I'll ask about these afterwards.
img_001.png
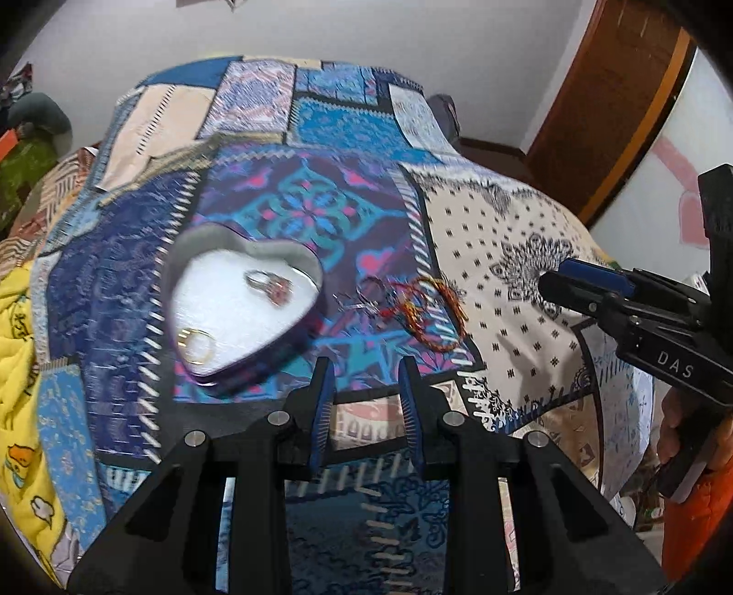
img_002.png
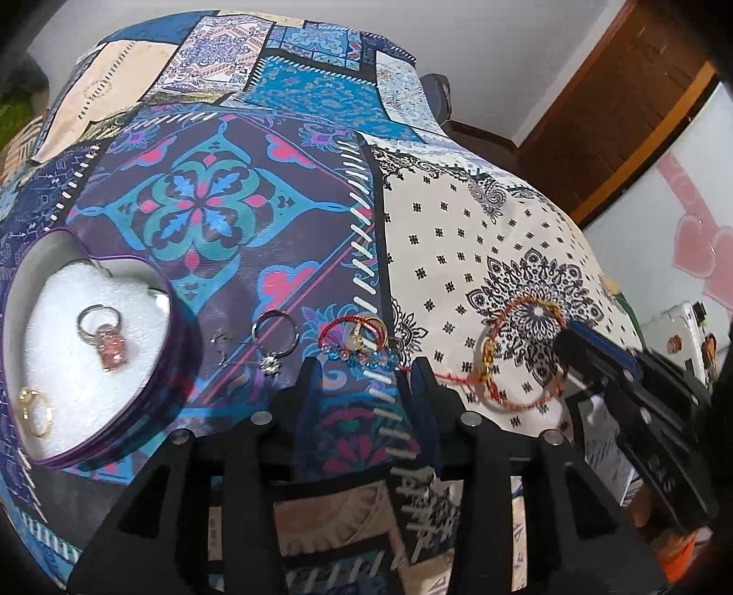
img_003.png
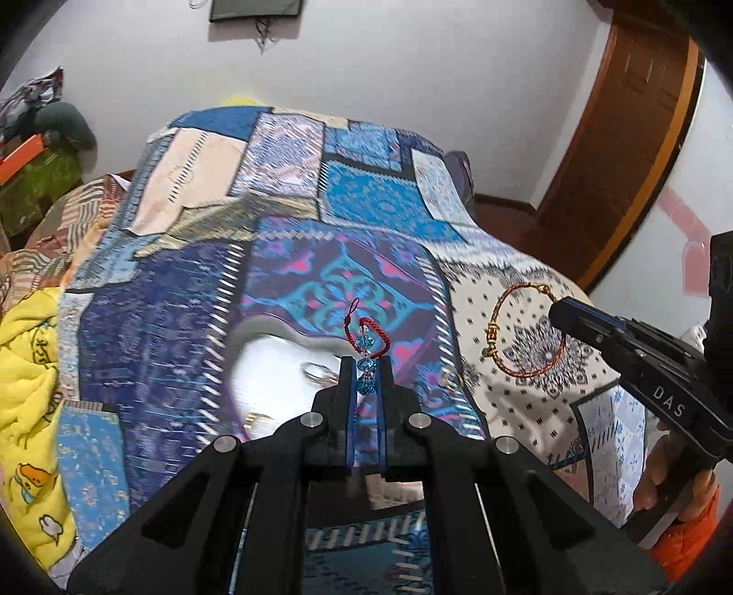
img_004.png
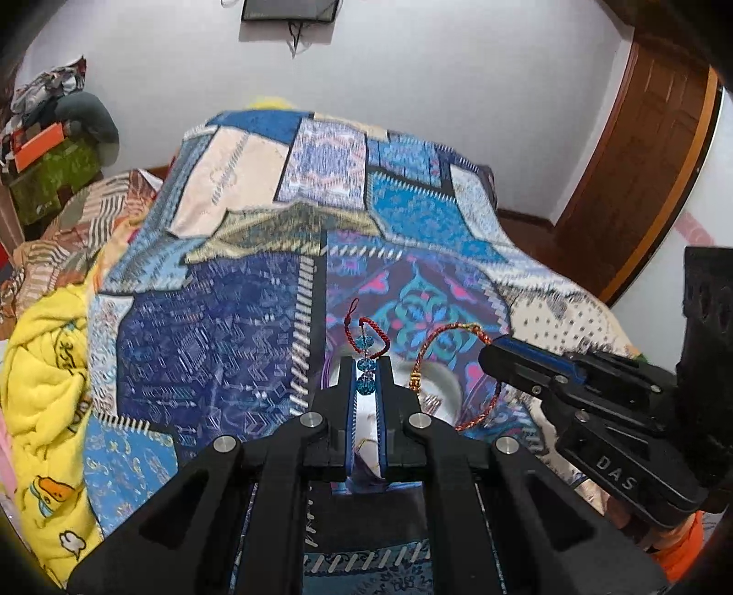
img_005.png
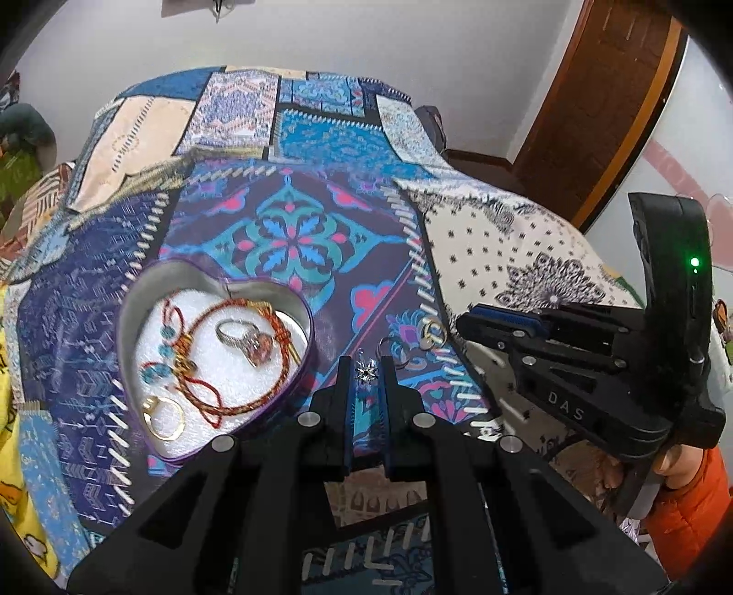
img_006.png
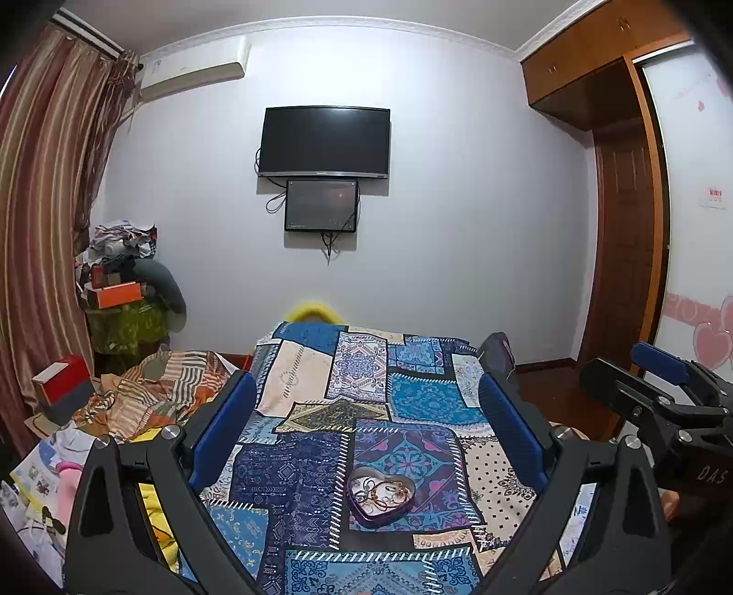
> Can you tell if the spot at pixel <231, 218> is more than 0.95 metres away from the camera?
yep
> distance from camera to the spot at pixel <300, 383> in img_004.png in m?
0.193 metres
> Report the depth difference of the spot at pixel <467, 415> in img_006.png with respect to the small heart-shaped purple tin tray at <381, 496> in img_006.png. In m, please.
0.338 metres
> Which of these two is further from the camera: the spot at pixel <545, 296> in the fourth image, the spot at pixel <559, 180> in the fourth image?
the spot at pixel <559, 180> in the fourth image
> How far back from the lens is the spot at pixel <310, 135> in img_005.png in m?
0.449 metres
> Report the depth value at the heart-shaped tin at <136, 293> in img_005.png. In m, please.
0.108 metres
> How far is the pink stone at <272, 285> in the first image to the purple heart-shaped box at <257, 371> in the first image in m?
0.049 metres
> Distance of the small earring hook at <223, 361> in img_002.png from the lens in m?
0.110 metres
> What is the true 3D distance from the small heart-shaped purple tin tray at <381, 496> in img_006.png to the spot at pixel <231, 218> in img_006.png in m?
1.614 metres
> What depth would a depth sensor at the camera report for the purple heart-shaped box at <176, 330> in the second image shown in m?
0.083 metres
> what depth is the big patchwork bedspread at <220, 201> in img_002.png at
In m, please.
0.126 metres
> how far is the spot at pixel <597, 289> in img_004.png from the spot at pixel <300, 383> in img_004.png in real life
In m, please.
1.979 metres
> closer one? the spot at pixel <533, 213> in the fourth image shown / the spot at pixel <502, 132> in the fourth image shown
the spot at pixel <502, 132> in the fourth image shown
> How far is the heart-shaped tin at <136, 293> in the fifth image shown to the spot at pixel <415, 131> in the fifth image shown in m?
0.628 metres
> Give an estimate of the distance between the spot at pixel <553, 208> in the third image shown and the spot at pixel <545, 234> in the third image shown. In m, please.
0.211 metres
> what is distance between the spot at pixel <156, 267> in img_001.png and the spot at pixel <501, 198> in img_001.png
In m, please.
0.356 metres
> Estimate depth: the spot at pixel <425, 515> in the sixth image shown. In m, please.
0.318 metres
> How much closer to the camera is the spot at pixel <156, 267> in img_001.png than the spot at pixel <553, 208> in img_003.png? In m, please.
1.537 metres
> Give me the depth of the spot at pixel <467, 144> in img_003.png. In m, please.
1.453 metres
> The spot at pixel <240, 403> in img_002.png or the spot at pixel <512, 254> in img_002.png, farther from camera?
the spot at pixel <512, 254> in img_002.png
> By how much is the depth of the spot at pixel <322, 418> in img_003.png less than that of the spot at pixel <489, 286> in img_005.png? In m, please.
0.147 metres
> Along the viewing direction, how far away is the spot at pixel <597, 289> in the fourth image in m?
1.406 metres
